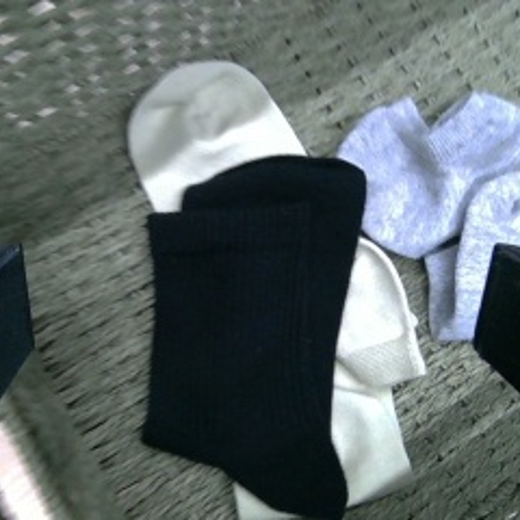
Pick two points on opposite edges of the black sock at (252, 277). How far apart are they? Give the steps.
True size ≈ 14.1 cm
Edges: (240, 484), (259, 161)
Size in pixels = √((259 - 240)² + (484 - 161)²) = 324 px
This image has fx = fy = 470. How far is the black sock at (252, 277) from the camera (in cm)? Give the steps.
Distance = focal length · true size / size in pixels = 470 · 14.1 / 324 = 20.5 cm
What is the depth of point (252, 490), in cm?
19.9
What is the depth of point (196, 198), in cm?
21.6
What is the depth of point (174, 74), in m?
0.22
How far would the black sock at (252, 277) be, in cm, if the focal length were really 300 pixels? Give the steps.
Distance = focal length · true size / size in pixels = 300 · 14.1 / 324 = 13.1 cm
